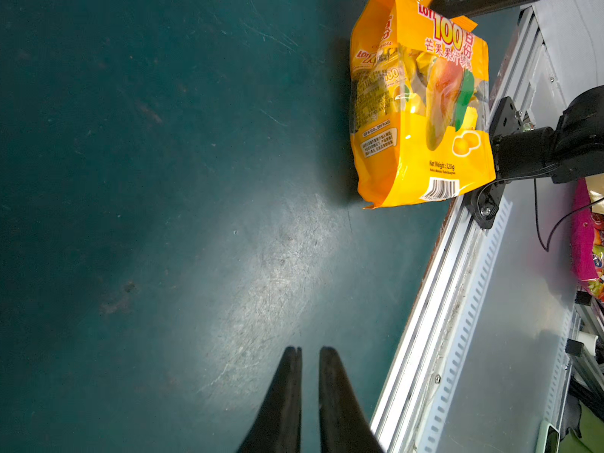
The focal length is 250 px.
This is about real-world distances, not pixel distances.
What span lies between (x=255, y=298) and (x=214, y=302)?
3.0 centimetres

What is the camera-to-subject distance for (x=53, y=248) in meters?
0.145

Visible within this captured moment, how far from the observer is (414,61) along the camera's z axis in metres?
0.201

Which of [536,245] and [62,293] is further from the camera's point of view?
[536,245]

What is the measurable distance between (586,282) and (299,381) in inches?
29.09

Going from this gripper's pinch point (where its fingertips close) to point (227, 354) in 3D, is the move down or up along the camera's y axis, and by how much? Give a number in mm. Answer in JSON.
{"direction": "down", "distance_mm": 40}

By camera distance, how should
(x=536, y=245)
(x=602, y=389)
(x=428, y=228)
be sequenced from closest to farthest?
(x=428, y=228) → (x=536, y=245) → (x=602, y=389)

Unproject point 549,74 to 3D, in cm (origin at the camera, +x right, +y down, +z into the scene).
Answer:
(49.4, -28.3, 47.7)

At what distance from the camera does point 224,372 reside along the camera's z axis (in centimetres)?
19.1

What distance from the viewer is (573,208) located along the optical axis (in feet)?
1.775

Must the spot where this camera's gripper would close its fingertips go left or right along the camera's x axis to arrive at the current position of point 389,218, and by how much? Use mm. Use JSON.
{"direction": "right", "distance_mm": 91}

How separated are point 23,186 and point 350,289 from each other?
234 millimetres

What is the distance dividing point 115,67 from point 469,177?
0.942 ft

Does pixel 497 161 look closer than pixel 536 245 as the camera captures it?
Yes

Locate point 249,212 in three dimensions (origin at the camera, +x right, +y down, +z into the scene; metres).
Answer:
(-0.040, -0.010, 0.197)

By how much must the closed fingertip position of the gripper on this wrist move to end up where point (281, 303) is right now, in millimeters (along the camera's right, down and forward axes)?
(-21, 11, 116)

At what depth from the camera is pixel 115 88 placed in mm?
155

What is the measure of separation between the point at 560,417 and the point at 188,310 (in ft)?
2.672

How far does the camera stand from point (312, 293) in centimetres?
22.6

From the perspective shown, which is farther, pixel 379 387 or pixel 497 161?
pixel 497 161

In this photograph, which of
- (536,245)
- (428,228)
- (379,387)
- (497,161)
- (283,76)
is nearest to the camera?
(283,76)

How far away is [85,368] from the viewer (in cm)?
15.3

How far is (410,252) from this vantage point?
28.8 centimetres

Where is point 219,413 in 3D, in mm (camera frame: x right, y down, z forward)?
(-60, 128, 191)

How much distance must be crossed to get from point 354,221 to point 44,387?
0.233 m

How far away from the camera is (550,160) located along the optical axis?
11.74 inches

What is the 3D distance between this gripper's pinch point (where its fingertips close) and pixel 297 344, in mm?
133
